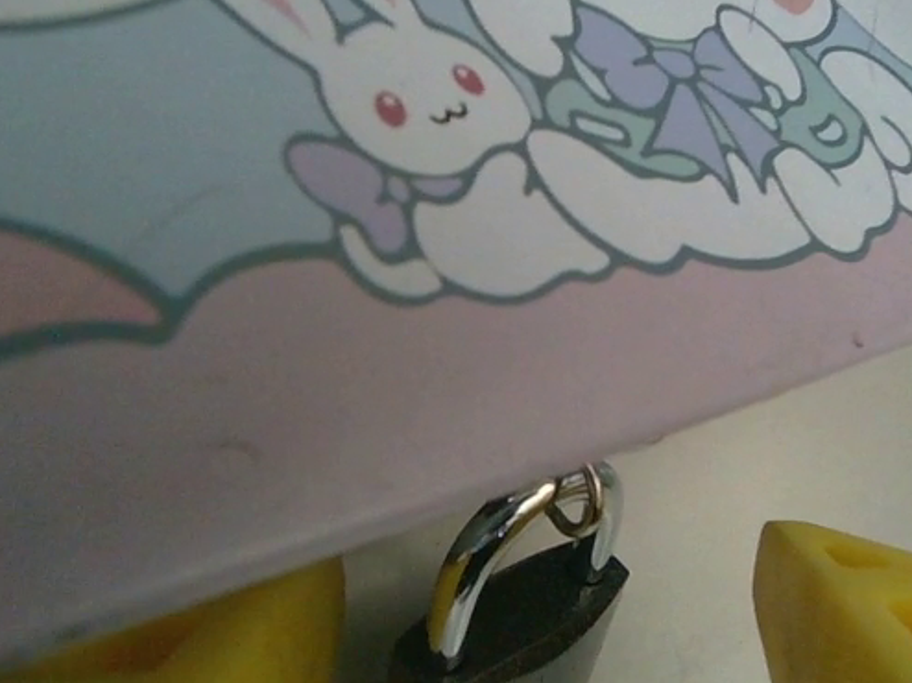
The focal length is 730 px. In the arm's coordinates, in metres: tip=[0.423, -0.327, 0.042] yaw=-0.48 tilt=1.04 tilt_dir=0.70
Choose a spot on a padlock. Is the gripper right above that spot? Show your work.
Padlock: at (499, 641)
Going straight down, the gripper lands at: (526, 565)
Error right in the picture ≈ -0.005 m
Error up in the picture ≈ -0.009 m
Picture right, in the arm's axes = (cos(yaw), sin(yaw)) = (cos(-0.48), sin(-0.48)) = (0.887, -0.462)
Picture up, in the arm's axes = (-sin(yaw), cos(yaw)) = (0.462, 0.887)
Move = error right * picture right + error up * picture up = -0.005 * (0.887, -0.462) + (-0.009) * (0.462, 0.887) = (-0.009, -0.006) m
Target = tip + move = (0.423, -0.327) + (-0.009, -0.006) = (0.414, -0.333) m
Length of the move = sqrt((-0.009)^2 + (-0.006)^2) = 0.011 m
Lined up (within 0.02 m)? 0.011 < 0.02, so yes
